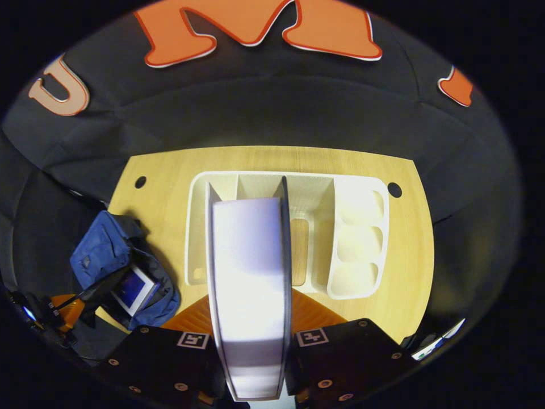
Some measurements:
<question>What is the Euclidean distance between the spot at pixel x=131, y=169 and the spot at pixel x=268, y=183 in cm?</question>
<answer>Approximately 57.9 cm</answer>
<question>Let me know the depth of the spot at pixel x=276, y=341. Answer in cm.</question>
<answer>Approximately 7.4 cm</answer>
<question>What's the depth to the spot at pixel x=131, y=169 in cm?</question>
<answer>Approximately 54.5 cm</answer>
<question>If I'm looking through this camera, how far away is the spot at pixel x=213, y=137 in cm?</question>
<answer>Approximately 46.0 cm</answer>
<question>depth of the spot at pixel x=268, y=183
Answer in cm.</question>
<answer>Approximately 30.1 cm</answer>
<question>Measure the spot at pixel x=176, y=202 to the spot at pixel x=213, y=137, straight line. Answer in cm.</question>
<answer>Approximately 23.1 cm</answer>
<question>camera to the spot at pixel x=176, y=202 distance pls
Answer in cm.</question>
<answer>Approximately 47.3 cm</answer>
